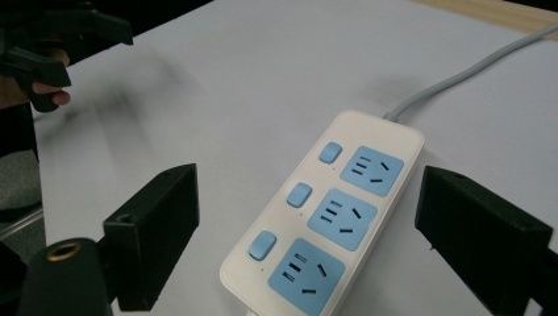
(1) What's the z-distance of pixel (445, 178) from the camera?
A. 3in B. 2in C. 5in
Solution: A. 3in
(2) Tell me the distance from the camera to pixel (512, 61).
A. 3in B. 5in C. 7in D. 11in
Solution: D. 11in
(3) Tell me how far into the scene pixel (486, 253) sits, measured from the camera.
A. 5in B. 3in
Solution: B. 3in
